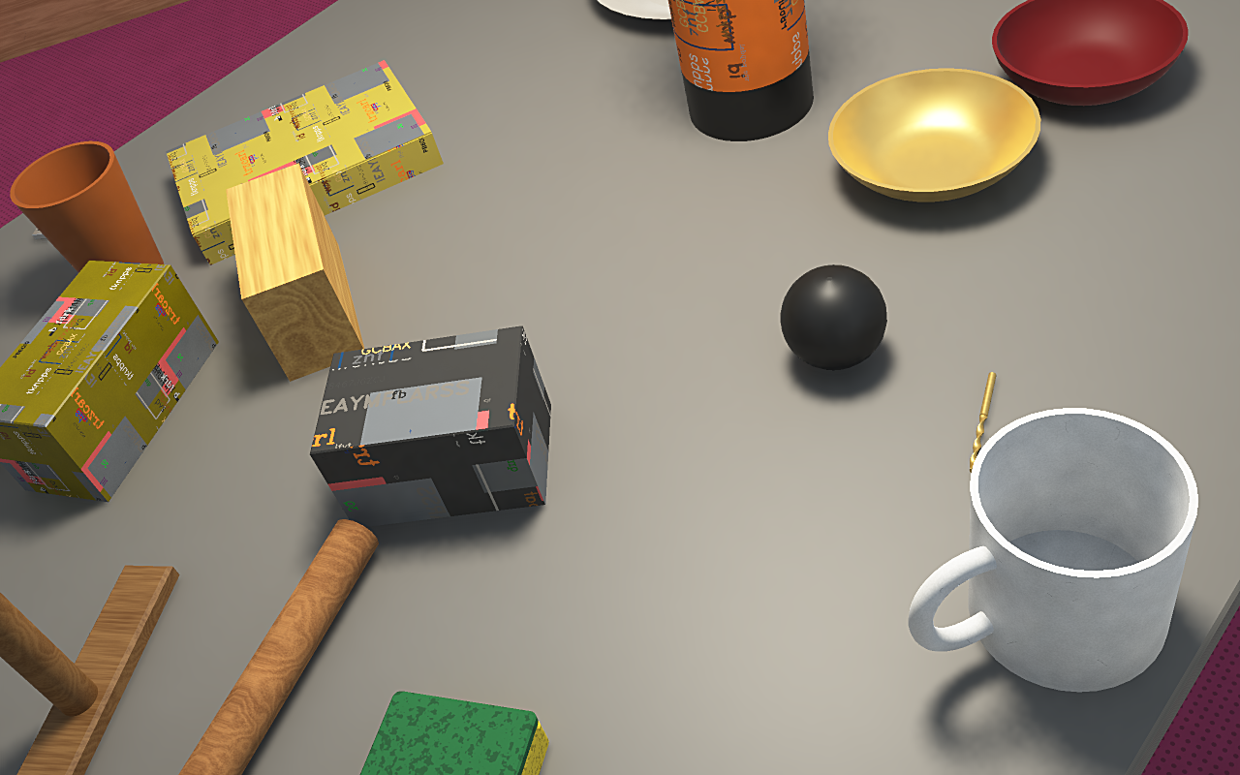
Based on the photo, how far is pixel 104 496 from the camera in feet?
2.274

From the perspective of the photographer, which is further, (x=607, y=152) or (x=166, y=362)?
(x=607, y=152)

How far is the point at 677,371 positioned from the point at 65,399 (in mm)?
342

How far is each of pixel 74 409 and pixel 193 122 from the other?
39.6cm

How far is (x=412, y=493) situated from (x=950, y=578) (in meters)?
0.286

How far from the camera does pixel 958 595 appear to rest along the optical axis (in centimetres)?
54.4

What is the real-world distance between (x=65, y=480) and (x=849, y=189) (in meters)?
0.506

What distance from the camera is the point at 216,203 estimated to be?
841 mm

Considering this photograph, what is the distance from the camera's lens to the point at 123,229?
2.625ft

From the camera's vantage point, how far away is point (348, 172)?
33.10 inches

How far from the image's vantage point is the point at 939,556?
56.0cm

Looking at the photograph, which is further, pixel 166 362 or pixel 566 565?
pixel 166 362

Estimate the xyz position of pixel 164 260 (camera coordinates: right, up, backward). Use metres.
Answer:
(-0.329, 0.092, -0.856)

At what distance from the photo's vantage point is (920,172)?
29.40 inches

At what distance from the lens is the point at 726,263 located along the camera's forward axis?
732 mm

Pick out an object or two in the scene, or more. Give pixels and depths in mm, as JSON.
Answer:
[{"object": "box", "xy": [435, 428], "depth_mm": 592}]

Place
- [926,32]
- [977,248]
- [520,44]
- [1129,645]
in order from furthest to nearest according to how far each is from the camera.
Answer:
1. [520,44]
2. [926,32]
3. [977,248]
4. [1129,645]

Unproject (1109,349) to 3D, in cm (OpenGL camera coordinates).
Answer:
(25.8, 2.0, -62.5)
